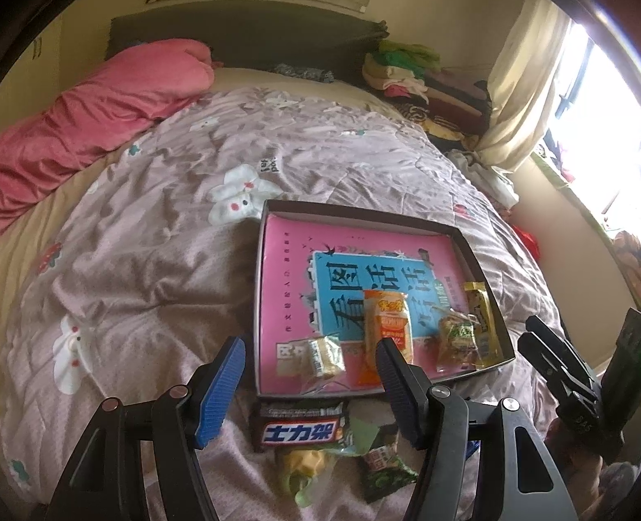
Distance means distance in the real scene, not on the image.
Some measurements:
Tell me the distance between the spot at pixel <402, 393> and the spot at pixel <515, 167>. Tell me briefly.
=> I get 68.5 inches.
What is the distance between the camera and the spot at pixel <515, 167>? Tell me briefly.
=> 46.0 inches.
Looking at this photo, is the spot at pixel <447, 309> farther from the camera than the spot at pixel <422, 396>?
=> Yes.
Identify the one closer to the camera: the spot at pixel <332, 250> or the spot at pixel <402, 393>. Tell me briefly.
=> The spot at pixel <402, 393> is the nearer one.
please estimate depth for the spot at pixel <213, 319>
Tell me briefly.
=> 8.3 inches.
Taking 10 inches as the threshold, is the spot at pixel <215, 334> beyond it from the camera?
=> No.
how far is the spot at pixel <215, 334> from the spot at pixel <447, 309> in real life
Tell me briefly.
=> It comes to 10.6 inches.
